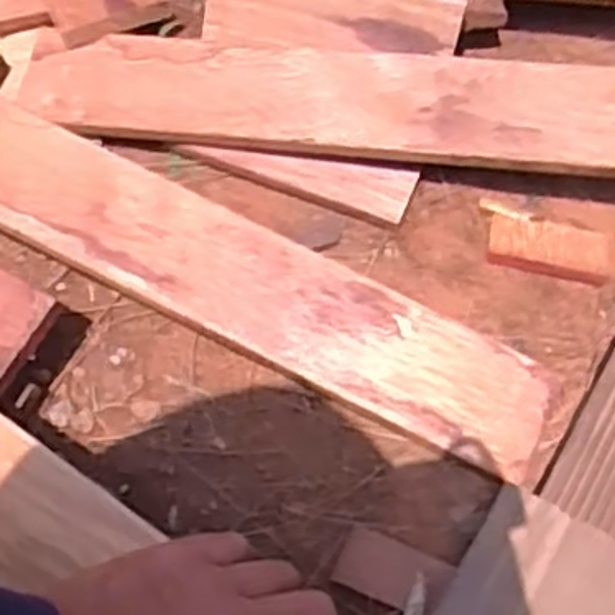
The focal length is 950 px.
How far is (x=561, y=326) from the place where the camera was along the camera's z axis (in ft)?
1.65

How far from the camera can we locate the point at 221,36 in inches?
21.76

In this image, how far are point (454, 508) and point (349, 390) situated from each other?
76 millimetres

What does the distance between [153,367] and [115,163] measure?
0.11 metres

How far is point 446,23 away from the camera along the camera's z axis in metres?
0.53

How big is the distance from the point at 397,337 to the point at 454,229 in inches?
3.23

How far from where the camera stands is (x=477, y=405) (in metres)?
0.47

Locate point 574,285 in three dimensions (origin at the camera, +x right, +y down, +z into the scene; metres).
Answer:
(0.145, -0.012, 0.514)

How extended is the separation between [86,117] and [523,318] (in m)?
0.26

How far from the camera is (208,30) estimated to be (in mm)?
555

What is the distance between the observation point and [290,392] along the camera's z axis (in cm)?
49.0

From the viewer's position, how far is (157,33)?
22.19 inches

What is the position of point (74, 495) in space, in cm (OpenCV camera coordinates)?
(-9.8, 8.0, 40.6)

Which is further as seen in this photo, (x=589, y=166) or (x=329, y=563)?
(x=589, y=166)

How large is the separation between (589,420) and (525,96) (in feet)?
0.59

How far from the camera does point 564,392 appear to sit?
480mm

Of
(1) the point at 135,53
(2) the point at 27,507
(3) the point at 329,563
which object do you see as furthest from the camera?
(1) the point at 135,53

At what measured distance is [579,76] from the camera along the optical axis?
0.51 m

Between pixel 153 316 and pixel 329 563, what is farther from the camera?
pixel 153 316

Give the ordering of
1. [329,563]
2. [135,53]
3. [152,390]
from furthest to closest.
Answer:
[135,53] > [152,390] > [329,563]

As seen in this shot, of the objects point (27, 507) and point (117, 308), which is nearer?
point (27, 507)

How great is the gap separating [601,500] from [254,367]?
7.25 inches

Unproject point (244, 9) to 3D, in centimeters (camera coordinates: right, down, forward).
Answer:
(-3.6, -17.1, 54.8)
